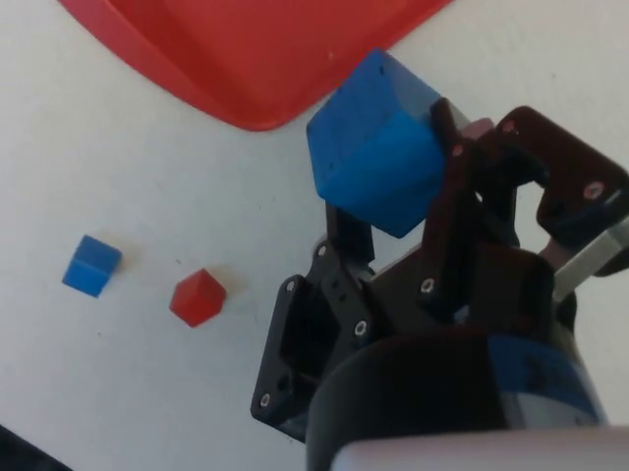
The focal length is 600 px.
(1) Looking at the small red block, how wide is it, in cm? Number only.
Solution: 4.0
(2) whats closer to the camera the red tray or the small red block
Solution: red tray
